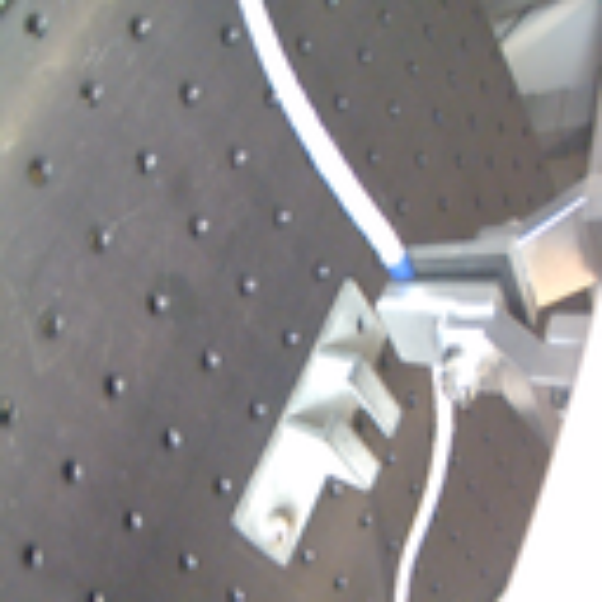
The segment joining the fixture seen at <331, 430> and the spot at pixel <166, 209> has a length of 79 millimeters.
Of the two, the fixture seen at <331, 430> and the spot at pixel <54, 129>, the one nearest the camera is the spot at pixel <54, 129>.
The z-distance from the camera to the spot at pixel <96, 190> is 143 millimeters.
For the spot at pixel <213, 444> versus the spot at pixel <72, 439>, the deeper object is the spot at pixel <213, 444>.
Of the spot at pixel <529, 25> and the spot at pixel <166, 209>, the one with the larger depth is the spot at pixel <529, 25>.
